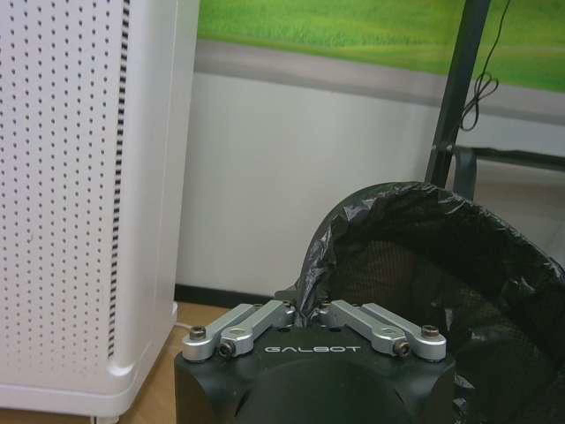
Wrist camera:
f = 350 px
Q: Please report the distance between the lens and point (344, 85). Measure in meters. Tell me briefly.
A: Point (344, 85) sits 0.96 m from the camera.
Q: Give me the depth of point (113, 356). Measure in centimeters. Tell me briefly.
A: Point (113, 356) has a depth from the camera of 56 cm.
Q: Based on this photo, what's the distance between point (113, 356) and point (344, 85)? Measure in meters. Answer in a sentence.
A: The real-world distance between point (113, 356) and point (344, 85) is approximately 0.84 m.
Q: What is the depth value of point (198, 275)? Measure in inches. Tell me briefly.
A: The z-distance from the camera to point (198, 275) is 43 in.
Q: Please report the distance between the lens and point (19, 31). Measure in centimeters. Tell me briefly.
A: The range from the camera to point (19, 31) is 45 cm.
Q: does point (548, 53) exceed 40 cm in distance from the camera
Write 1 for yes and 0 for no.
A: 1
